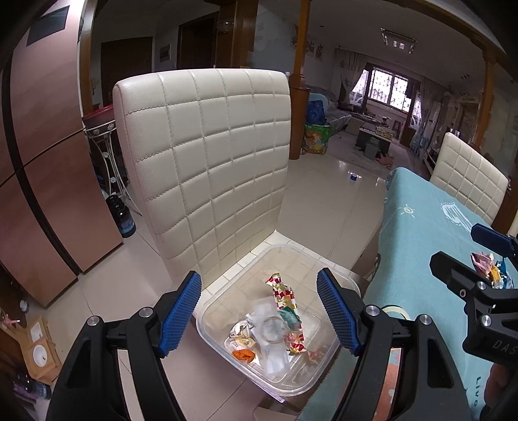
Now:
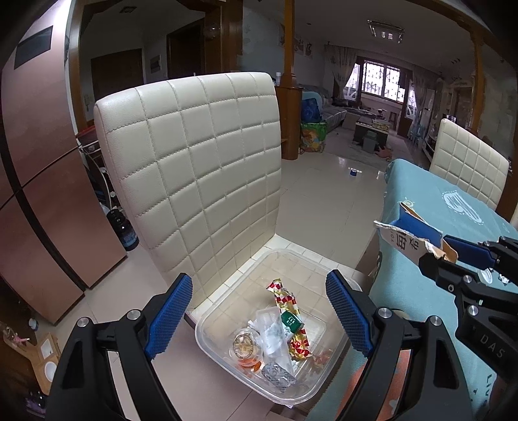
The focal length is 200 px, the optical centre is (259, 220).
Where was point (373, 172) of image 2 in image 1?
[372, 178]
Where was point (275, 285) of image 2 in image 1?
[274, 279]
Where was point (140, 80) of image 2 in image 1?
[149, 68]
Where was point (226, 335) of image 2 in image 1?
[223, 326]
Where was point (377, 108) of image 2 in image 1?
[382, 115]
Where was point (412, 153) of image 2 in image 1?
[413, 162]
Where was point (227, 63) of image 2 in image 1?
[237, 58]
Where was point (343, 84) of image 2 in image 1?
[349, 89]
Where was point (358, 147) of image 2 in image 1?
[360, 153]
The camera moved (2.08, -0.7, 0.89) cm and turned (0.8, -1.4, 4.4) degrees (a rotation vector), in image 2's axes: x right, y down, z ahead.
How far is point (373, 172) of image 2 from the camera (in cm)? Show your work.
Match in image 1: (372, 178)
Lens distortion: too large to triangulate
Depth ≈ 209.1 cm
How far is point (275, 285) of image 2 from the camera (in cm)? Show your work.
Match in image 1: (274, 279)
Lens distortion: small
Corrected for the turn = (274, 279) rotated by (-0.8, 1.4, -4.4) degrees = (284, 281)
Shift in x = 284 - 275 = 9 px, too small to triangulate
Depth ≈ 44.4 cm
